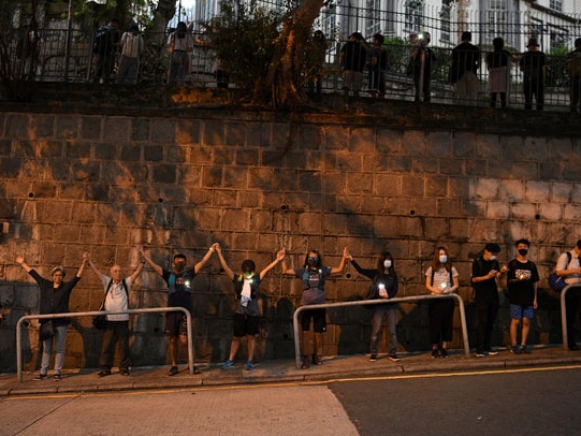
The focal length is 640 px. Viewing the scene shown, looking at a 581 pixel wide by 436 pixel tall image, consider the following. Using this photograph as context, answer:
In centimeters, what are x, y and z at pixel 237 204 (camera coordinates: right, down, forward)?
(-93, -24, 1129)

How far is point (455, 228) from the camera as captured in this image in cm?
1143

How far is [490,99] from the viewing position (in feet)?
40.9

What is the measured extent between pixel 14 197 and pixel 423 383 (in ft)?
25.3

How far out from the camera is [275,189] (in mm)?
11340

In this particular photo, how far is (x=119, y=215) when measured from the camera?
11243mm

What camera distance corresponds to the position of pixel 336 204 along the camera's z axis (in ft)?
37.2

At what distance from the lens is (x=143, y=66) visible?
12.5m

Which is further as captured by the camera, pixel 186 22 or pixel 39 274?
pixel 186 22

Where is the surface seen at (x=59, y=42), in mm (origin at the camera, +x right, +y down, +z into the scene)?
(-4521, -3438, 12376)

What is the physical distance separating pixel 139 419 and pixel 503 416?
3910 millimetres

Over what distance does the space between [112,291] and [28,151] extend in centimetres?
322

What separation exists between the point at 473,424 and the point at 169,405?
12.0 ft

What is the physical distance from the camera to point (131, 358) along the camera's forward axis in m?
11.0

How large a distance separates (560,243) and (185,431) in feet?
25.7

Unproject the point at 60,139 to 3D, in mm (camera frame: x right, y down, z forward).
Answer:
(-4145, -1423, 11438)

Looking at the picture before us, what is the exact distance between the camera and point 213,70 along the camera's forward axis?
39.6ft

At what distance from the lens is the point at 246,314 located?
10.1 metres

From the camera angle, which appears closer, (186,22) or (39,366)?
(39,366)

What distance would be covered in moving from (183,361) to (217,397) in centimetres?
283
